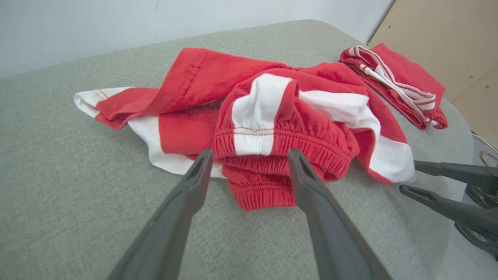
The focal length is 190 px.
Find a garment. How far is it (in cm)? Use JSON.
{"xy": [249, 108], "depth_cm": 10.7}
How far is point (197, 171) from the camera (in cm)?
8.7
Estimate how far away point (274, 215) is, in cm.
15.1
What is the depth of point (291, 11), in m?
0.611
